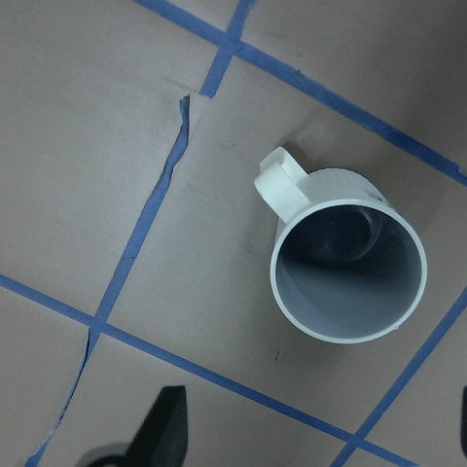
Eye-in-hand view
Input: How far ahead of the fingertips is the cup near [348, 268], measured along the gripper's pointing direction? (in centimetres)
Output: Around 17.7 centimetres forward.
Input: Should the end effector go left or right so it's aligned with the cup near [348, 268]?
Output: Right, as far as I can tell.
